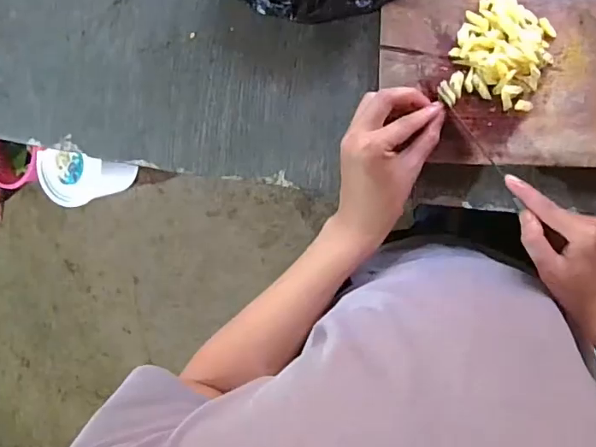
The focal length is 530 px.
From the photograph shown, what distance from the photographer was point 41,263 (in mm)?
1735

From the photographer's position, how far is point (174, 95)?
22.35 inches

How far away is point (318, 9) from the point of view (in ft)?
1.59

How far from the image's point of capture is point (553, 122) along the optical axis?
462mm

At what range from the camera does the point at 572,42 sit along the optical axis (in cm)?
44.4

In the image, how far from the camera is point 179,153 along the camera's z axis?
576mm

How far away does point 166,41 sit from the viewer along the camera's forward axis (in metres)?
0.56

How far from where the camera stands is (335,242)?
484 mm

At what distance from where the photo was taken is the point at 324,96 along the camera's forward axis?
1.716 ft
